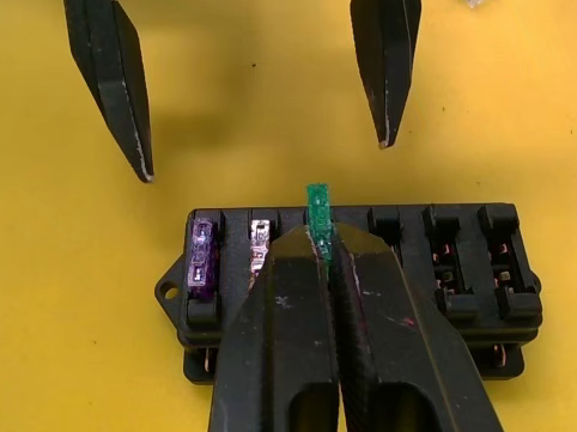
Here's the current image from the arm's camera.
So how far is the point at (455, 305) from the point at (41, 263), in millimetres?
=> 127 mm
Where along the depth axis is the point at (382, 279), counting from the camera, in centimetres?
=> 7.3 cm
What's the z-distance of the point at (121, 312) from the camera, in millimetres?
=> 145 mm
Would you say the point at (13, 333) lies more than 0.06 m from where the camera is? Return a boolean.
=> true
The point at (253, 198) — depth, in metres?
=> 0.163 m
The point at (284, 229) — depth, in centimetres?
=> 12.7 cm
